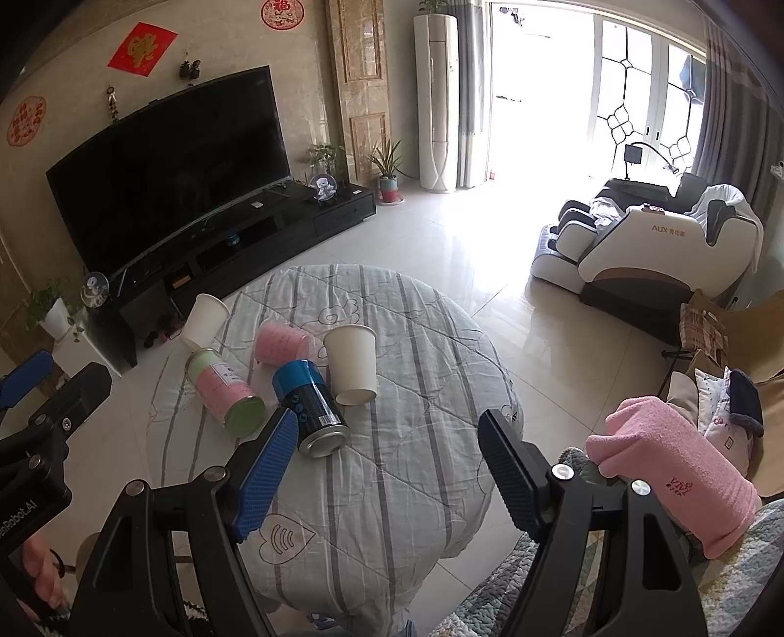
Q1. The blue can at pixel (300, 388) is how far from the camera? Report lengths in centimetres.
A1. The depth is 33.7 centimetres.

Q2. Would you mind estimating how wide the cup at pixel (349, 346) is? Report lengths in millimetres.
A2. Approximately 58 millimetres.

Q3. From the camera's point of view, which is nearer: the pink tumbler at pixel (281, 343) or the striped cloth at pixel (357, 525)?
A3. I'd say the striped cloth.

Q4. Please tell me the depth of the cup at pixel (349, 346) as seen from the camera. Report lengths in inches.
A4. That's 14.7 inches.

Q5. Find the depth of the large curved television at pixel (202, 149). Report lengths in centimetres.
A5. 122.6 centimetres, roughly.

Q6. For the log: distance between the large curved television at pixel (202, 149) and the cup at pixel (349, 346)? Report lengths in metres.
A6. That's roughly 1.687 metres.

